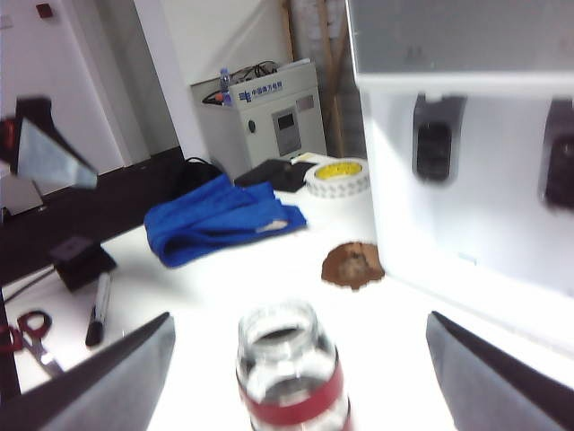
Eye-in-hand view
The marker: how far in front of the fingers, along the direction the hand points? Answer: ~0.239 metres.
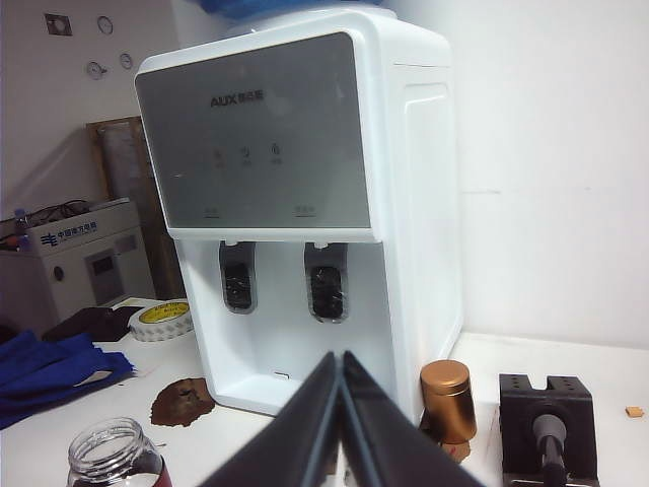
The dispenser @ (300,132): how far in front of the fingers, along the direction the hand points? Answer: ~0.296 metres.
